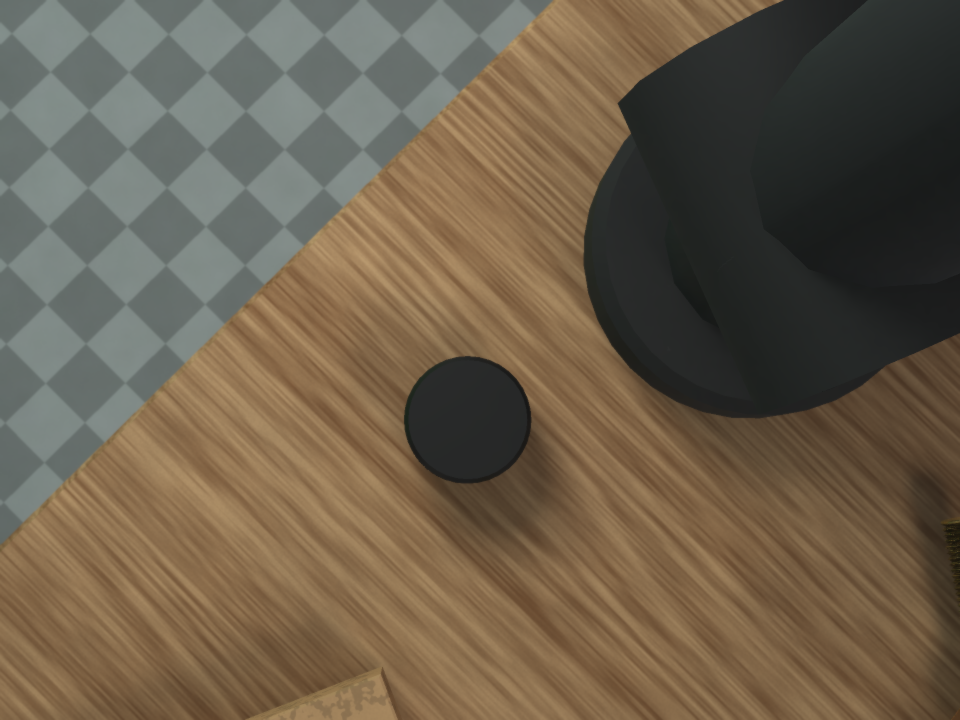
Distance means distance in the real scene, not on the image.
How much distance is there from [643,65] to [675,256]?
0.283ft

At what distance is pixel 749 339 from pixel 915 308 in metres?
0.04

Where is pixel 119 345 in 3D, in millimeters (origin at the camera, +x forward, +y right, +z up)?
(1150, -256, 10)

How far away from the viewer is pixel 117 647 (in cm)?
52.8

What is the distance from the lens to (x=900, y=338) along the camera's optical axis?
0.39m

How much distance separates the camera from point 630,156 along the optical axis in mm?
511

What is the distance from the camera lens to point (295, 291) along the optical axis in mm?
539

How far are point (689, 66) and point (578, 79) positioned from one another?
0.15 m

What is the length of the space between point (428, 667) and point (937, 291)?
8.87 inches

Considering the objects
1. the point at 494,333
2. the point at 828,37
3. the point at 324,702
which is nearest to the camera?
the point at 828,37

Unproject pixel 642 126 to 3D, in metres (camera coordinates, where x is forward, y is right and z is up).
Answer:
(0.421, 0.042, 0.061)

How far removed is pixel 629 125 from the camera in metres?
0.43

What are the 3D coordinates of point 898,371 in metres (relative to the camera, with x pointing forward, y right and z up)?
(0.544, 0.141, -0.004)

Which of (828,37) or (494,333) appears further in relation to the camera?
(494,333)

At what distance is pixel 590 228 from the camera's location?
0.52 meters

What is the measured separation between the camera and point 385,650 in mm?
531

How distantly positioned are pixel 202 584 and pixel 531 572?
0.355ft

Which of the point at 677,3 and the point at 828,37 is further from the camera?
the point at 677,3

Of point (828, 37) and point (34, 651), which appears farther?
point (34, 651)

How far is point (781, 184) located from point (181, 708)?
27.3 cm

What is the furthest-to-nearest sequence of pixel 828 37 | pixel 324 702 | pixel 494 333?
pixel 494 333
pixel 324 702
pixel 828 37

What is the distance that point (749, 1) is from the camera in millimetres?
552

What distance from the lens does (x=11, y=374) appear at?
3.758 ft
